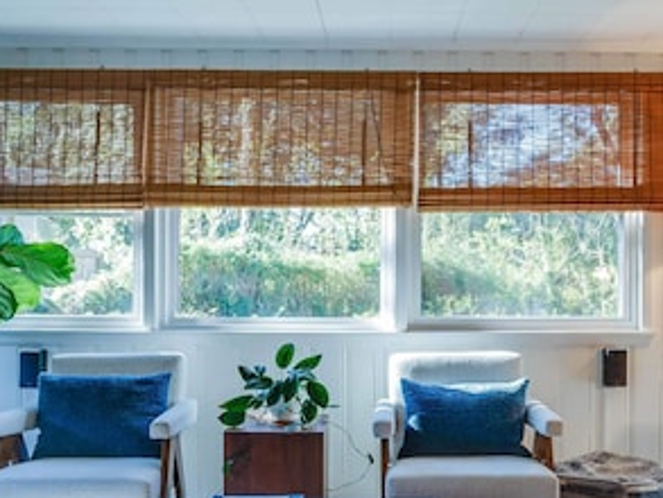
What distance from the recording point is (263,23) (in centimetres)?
362

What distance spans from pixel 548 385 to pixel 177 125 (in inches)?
86.6

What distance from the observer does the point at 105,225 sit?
4.07 meters

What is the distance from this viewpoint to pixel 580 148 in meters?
3.75

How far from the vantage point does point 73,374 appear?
356 centimetres

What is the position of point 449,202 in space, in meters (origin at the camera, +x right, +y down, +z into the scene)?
(0.57, -0.22, 3.79)

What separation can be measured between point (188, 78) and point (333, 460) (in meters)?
1.97

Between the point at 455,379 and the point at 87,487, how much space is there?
1554mm

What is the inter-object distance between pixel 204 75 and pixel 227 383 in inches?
58.7

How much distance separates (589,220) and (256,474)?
2029 mm

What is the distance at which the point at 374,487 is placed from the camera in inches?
149

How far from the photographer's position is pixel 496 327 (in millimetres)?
3857

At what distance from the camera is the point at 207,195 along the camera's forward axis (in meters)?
3.90

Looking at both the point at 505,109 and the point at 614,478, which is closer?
the point at 614,478

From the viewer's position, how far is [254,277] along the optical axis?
158 inches

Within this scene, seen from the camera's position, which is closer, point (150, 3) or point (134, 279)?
point (150, 3)

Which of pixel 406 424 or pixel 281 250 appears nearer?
pixel 406 424

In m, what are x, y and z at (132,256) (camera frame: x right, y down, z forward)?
(-0.98, 0.04, 4.06)

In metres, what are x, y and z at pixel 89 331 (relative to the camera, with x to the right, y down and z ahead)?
(-1.15, 0.40, 3.93)

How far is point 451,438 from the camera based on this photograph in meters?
3.18

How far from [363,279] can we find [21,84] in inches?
74.3
